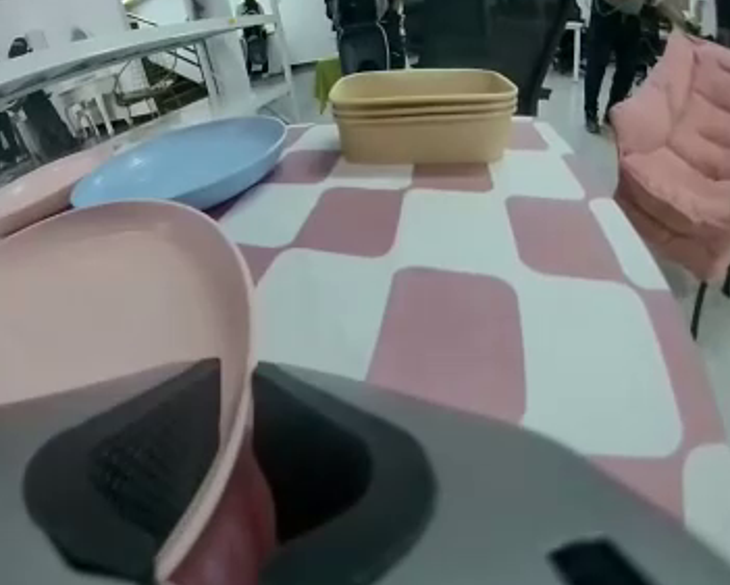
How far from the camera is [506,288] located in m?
0.172

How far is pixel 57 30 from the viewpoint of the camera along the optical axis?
67.90 inches

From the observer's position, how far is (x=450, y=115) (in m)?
0.237

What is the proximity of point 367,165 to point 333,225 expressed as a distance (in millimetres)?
99

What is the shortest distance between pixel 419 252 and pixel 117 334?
6.98 inches

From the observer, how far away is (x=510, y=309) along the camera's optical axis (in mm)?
163

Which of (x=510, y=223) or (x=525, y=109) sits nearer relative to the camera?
(x=510, y=223)

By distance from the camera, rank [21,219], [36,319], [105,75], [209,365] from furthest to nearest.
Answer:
[105,75]
[21,219]
[36,319]
[209,365]

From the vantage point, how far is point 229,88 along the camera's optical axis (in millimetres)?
1698

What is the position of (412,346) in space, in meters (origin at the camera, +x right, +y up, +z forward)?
(0.021, -0.024, 0.149)

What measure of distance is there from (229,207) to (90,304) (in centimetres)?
13.7

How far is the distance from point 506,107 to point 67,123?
4864 mm

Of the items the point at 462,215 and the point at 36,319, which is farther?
the point at 462,215

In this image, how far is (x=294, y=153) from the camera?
31.9 centimetres

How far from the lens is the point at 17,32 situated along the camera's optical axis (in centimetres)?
149.8

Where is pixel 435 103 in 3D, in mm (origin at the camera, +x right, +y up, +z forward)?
(65, 143, 230)

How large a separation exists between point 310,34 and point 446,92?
17.588 feet

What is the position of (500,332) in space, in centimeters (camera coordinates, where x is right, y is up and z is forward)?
(6.2, -1.9, 15.3)

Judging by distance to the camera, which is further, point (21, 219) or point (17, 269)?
point (21, 219)

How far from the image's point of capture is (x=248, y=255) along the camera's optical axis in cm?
19.4

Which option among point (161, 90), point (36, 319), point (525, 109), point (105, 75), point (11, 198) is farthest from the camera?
point (105, 75)

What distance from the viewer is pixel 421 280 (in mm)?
178

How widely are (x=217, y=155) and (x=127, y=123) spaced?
13.911ft
